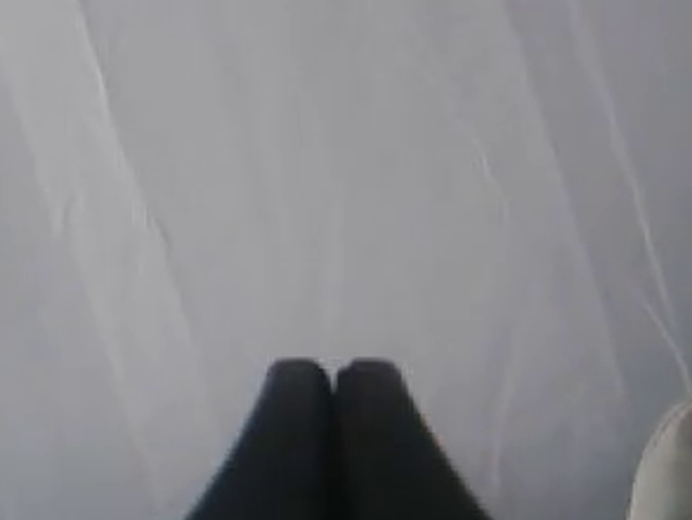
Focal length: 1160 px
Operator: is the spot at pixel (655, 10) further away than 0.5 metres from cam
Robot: Yes
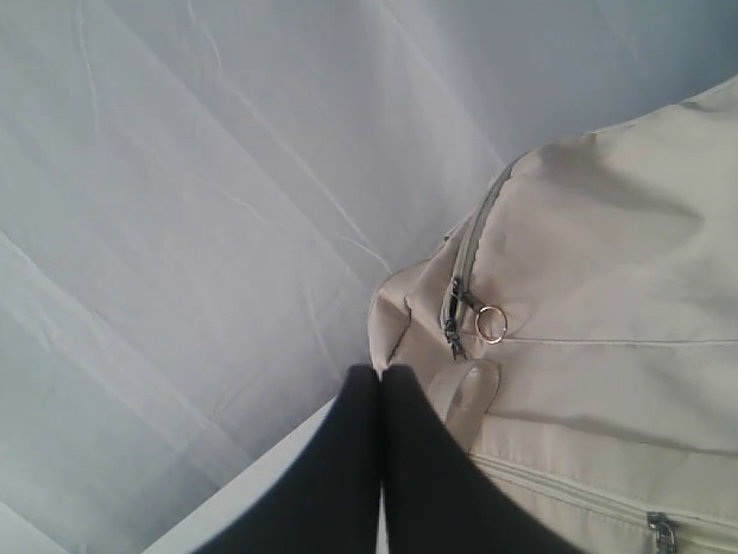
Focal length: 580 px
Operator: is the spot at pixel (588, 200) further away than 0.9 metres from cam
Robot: No
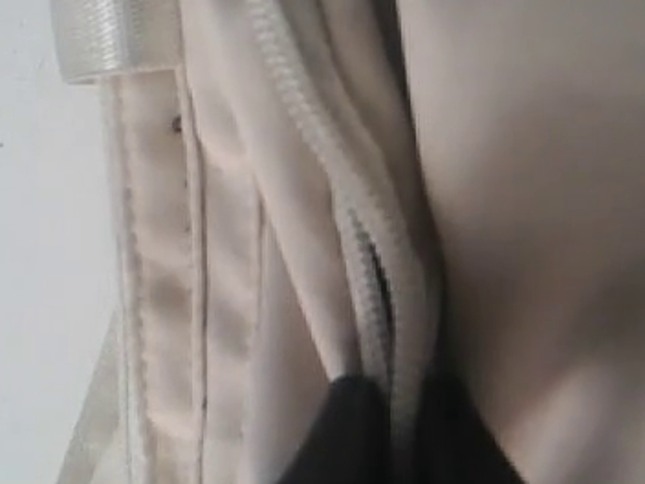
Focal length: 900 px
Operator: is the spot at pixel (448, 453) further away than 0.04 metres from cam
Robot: Yes
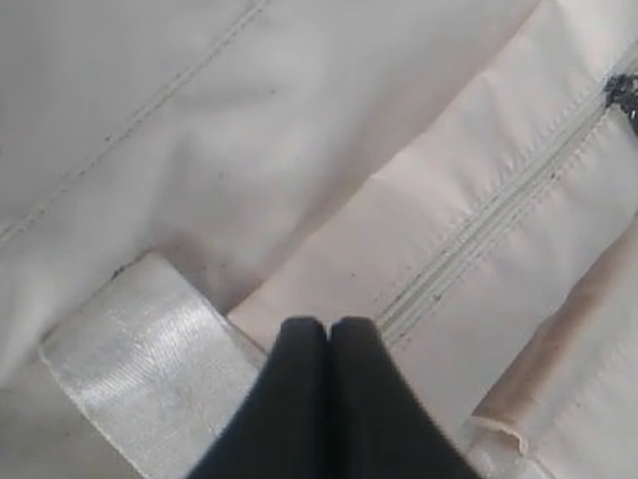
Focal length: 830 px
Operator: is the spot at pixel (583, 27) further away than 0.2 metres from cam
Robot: Yes
